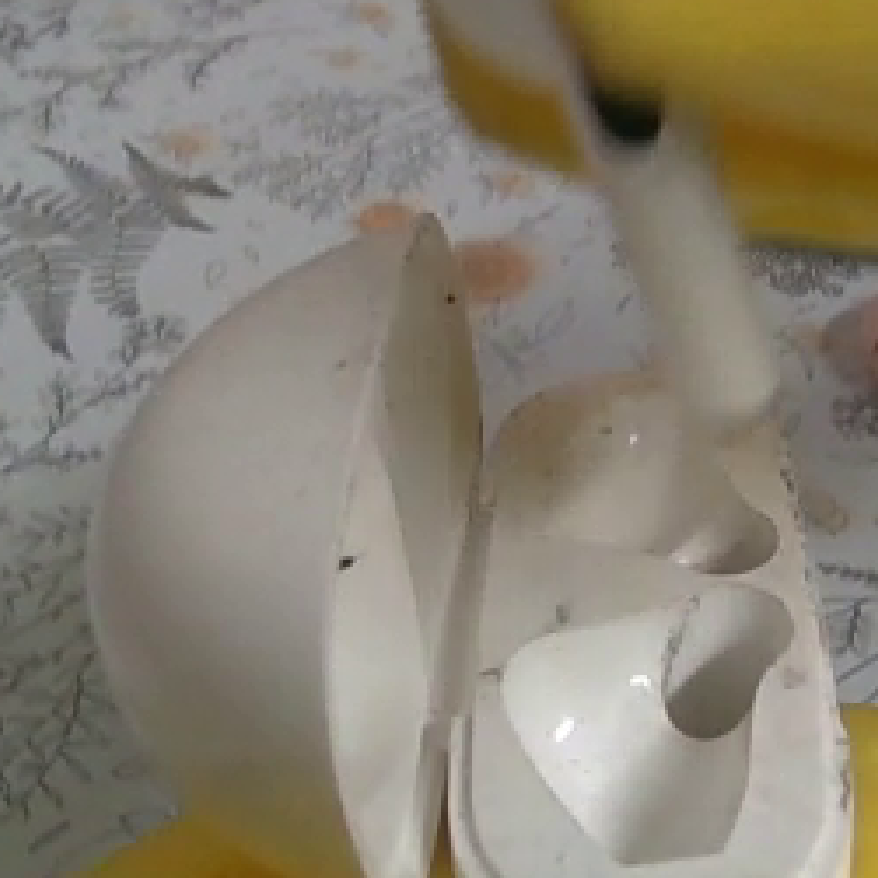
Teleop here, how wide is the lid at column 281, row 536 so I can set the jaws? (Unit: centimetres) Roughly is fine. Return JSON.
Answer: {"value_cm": 2}
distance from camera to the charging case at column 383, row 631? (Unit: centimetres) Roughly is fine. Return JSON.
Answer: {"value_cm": 6}
